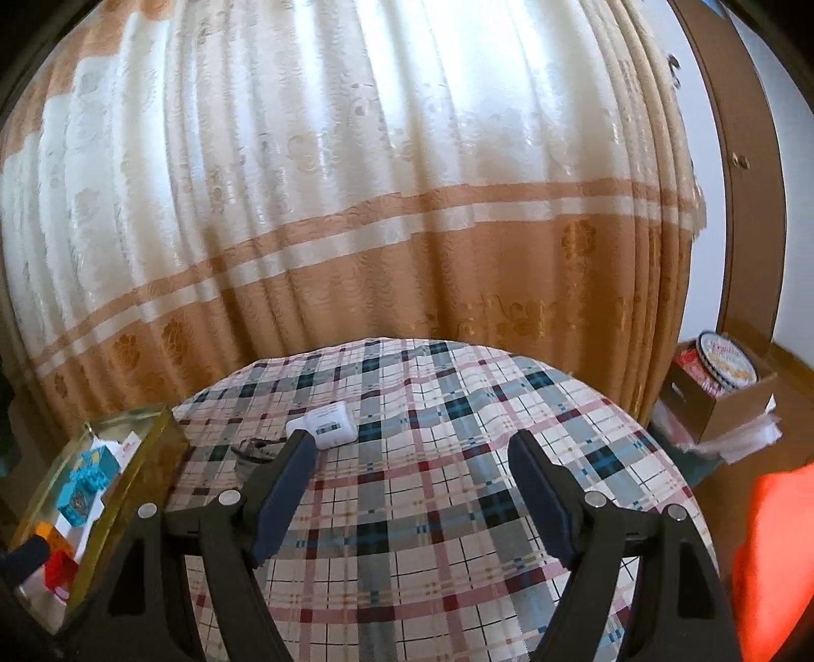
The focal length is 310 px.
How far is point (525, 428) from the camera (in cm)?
22.8
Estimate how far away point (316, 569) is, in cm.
15.4
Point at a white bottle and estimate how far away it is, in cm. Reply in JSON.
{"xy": [331, 423], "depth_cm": 24.0}
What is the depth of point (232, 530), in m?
0.058
